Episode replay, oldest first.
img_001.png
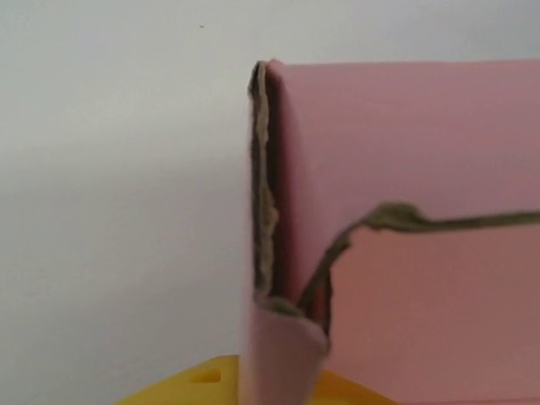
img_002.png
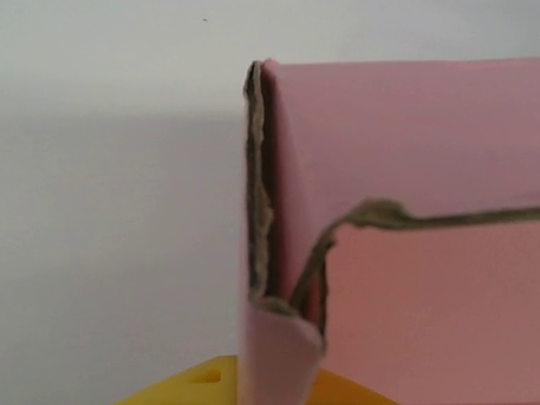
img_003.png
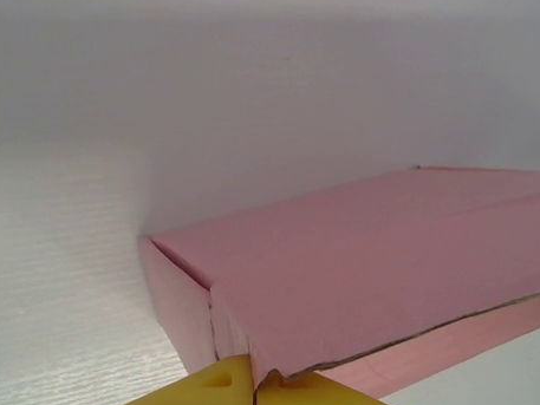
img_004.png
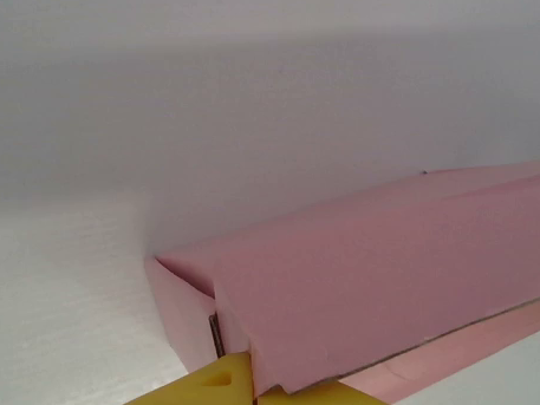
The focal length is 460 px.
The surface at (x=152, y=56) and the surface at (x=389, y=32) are 11.7 cm apart.
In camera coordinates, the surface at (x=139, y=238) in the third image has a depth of 19.3 cm.
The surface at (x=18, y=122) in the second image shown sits 21.2 cm from the camera.
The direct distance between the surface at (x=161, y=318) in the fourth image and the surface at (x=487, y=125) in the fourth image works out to 19.6 cm.
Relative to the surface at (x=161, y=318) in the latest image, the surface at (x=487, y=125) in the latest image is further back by 6.8 cm.
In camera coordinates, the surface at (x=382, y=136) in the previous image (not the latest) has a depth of 23.8 cm.
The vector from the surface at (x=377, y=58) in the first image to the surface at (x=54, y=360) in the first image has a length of 23.9 cm.
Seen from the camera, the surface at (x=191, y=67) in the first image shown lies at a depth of 26.2 cm.
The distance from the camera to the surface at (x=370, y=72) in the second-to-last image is 23.2 cm.
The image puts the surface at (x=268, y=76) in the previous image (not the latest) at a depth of 21.1 cm.
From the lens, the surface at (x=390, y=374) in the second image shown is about 11.2 cm away.
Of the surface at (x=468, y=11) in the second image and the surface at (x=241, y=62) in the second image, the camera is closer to the surface at (x=241, y=62) in the second image.
